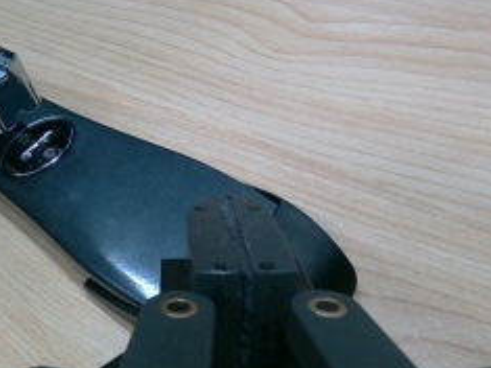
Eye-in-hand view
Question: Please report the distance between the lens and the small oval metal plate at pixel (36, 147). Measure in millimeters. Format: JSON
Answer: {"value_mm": 154}

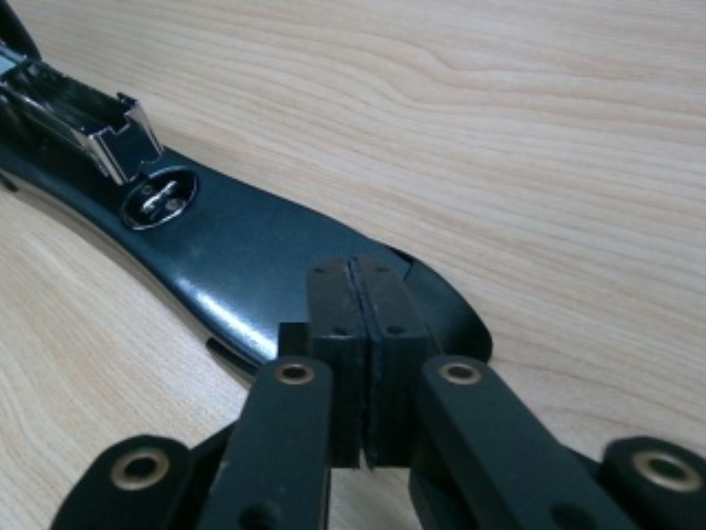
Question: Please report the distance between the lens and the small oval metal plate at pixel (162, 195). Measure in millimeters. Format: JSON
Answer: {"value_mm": 156}

